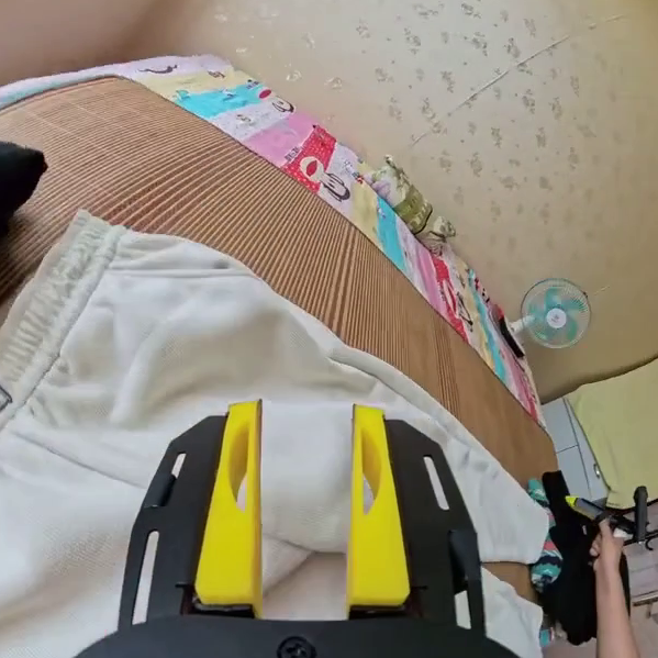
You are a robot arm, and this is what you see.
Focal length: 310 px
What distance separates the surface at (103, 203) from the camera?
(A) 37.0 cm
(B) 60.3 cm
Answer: (A) 37.0 cm
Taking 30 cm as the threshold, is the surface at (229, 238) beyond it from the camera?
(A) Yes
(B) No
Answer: (A) Yes
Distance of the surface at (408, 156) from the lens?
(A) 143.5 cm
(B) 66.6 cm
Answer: (A) 143.5 cm
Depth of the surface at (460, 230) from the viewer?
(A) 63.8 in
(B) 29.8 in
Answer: (A) 63.8 in
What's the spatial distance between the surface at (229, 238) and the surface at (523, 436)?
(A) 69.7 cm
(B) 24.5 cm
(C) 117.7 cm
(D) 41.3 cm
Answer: (C) 117.7 cm
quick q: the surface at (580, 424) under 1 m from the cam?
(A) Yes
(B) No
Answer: (B) No
